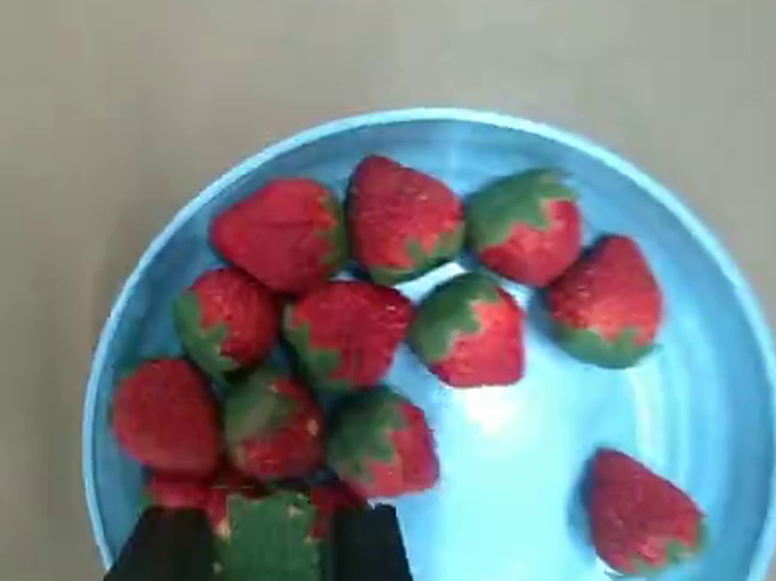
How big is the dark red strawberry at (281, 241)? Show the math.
True size: about 3.1 cm
Edges: (242, 266), (340, 205)
Size in pixels = sqrt((340 - 242)^2 + (266 - 205)^2) = 115 px
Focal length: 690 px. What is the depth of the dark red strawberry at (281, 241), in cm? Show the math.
Depth = focal length * true size / size in pixels = 690 * 3.1 / 115 = 18.6 cm
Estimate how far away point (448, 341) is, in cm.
18.3
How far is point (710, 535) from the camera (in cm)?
20.3
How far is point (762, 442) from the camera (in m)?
0.190
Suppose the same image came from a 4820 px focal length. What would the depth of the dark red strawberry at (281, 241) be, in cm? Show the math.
Depth = focal length * true size / size in pixels = 4820 * 3.1 / 115 = 129.9 cm
